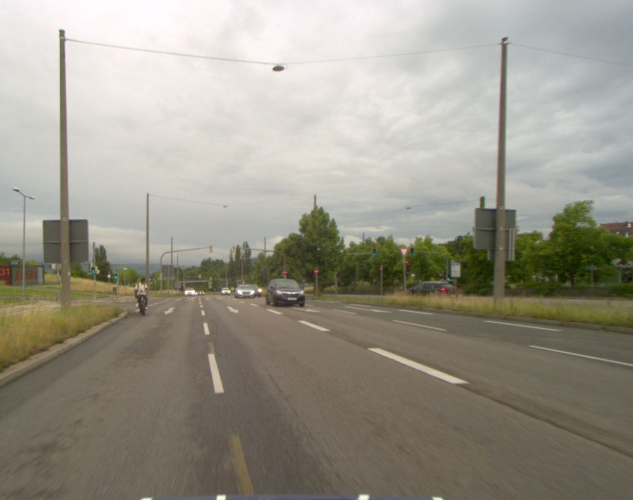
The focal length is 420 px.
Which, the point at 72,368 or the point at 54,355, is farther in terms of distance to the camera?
the point at 54,355

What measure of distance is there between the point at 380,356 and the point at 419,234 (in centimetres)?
6276

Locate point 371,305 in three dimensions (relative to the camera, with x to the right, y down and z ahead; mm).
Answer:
(3054, 3436, 27004)

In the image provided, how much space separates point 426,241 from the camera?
2636 inches

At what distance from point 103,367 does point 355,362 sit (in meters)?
4.89

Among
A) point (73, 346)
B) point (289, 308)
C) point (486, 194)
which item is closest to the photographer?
point (73, 346)

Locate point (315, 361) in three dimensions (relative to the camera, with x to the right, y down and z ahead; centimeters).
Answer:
(-8, 218, 835)

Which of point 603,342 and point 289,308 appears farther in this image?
point 289,308

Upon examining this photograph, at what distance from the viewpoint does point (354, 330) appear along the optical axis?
13.3 metres

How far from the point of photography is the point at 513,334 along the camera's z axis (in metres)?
13.6

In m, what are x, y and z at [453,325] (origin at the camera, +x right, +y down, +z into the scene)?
(4.44, 2.64, 15.69)

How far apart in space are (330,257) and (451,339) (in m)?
33.4

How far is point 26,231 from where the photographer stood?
29022 millimetres

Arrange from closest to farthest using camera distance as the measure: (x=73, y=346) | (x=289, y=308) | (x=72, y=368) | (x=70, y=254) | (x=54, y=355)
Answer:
(x=72, y=368)
(x=54, y=355)
(x=73, y=346)
(x=70, y=254)
(x=289, y=308)

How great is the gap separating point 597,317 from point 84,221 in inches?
732

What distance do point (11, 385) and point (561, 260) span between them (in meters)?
46.7

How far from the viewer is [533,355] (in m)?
9.77

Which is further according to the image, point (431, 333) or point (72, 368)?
point (431, 333)

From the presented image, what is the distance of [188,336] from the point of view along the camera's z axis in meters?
11.5

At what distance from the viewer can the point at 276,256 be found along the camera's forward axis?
6381 cm

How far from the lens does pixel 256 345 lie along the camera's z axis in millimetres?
10002

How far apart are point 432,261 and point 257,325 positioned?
54558 mm

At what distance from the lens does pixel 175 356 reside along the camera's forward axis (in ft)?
27.9
